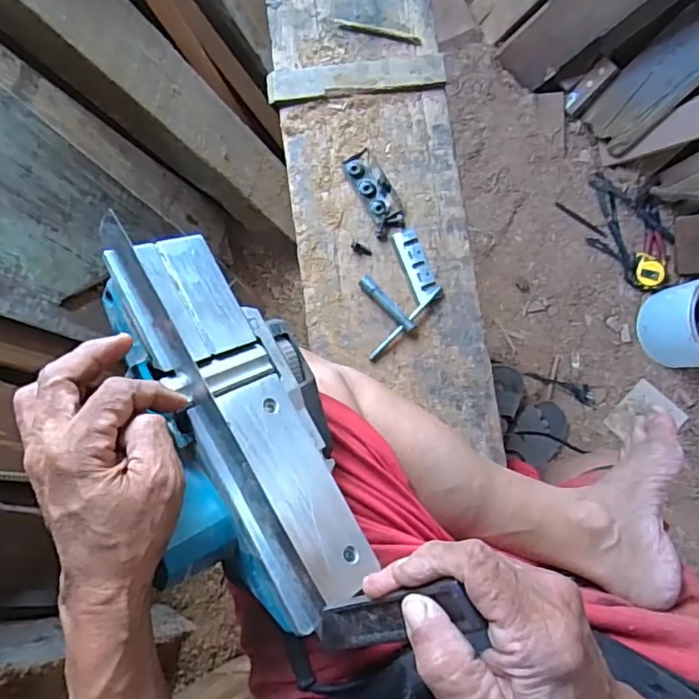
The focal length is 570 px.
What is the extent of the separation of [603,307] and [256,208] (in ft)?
2.514

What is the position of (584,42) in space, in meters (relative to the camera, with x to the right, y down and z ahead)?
(0.455, -0.594, 1.102)

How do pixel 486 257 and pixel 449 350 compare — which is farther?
pixel 486 257

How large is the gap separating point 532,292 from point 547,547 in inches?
31.81

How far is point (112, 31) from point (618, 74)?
964mm

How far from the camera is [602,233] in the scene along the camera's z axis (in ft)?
4.058

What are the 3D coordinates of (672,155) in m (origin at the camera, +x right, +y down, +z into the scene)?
(0.672, -0.405, 1.189)

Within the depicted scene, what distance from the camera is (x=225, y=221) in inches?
43.20

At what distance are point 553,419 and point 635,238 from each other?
434 millimetres

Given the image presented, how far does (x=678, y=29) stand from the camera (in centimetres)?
108.5

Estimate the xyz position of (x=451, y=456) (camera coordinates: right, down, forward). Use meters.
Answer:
(0.090, 0.095, 0.507)

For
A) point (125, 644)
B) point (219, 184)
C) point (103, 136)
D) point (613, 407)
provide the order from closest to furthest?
1. point (125, 644)
2. point (103, 136)
3. point (219, 184)
4. point (613, 407)

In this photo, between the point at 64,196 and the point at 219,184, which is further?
the point at 219,184

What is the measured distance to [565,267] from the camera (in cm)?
123.1

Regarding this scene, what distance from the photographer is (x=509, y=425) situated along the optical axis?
3.775 ft

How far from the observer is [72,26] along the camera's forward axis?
675mm

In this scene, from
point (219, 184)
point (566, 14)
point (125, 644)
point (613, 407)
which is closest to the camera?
point (125, 644)

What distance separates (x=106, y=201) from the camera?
67.6cm

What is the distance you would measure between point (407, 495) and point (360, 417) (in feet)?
0.260

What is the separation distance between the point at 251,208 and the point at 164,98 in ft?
0.749

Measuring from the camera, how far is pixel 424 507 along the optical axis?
19.64 inches

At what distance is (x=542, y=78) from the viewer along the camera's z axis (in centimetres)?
118.3
